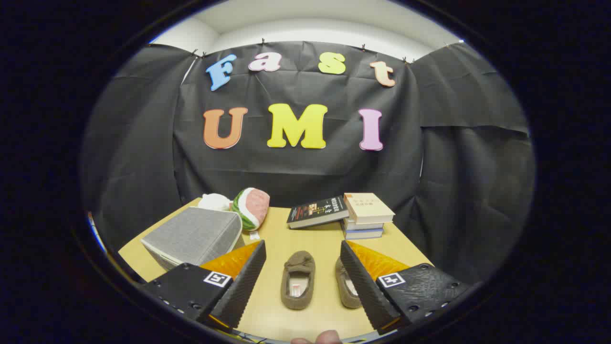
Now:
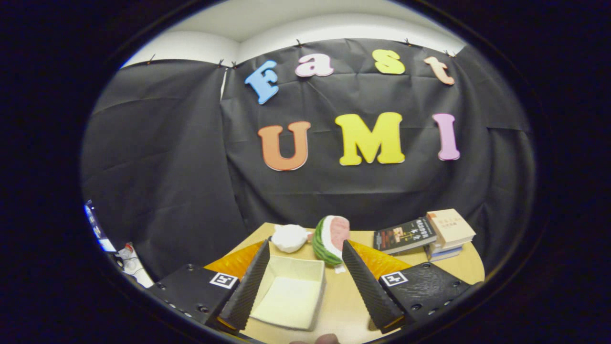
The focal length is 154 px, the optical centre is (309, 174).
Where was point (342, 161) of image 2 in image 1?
[269, 143]
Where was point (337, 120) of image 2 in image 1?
[270, 108]
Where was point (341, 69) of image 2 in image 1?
[286, 66]
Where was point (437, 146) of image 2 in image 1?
[359, 137]
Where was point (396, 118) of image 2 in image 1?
[322, 110]
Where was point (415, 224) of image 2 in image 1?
[329, 201]
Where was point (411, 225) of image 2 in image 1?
[326, 202]
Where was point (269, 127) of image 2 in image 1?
[213, 110]
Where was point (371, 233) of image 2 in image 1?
[290, 209]
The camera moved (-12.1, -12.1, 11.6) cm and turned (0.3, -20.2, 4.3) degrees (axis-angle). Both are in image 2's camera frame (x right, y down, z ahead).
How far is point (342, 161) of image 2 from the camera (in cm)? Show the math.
In image 1: (269, 143)
Lens distortion: too large to triangulate
Depth ≈ 81.1 cm
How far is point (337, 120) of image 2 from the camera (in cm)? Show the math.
In image 1: (270, 108)
Lens distortion: too large to triangulate
Depth ≈ 77.0 cm
